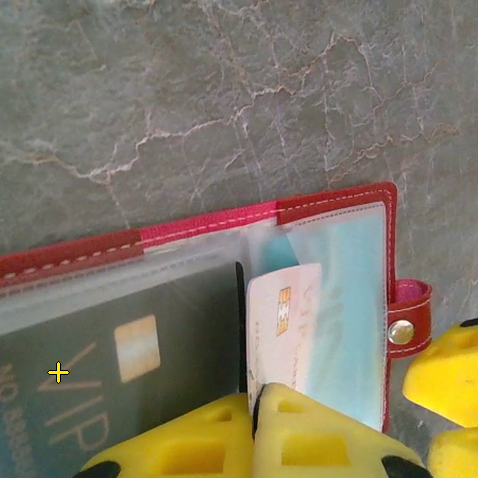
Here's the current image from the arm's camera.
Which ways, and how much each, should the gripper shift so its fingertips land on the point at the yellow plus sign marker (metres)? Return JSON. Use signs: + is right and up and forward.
{"right_m": -0.037, "up_m": 0.019, "forward_m": -0.010}
